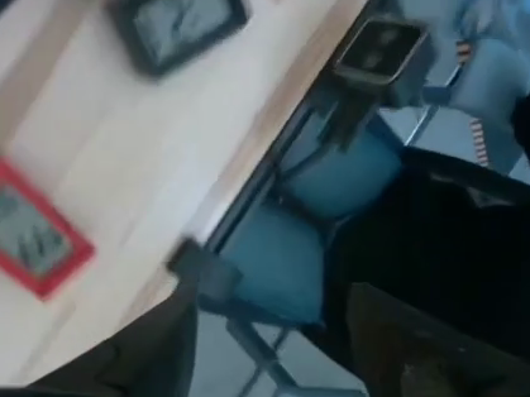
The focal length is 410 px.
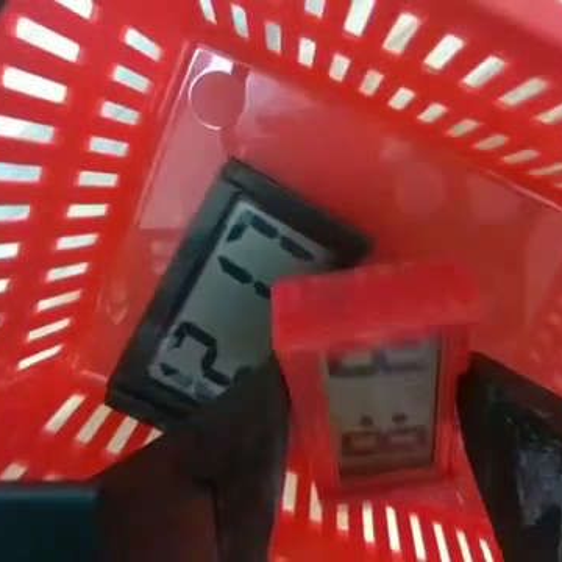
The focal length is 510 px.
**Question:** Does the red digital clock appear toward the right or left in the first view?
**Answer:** left

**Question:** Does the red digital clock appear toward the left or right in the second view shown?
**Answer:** right

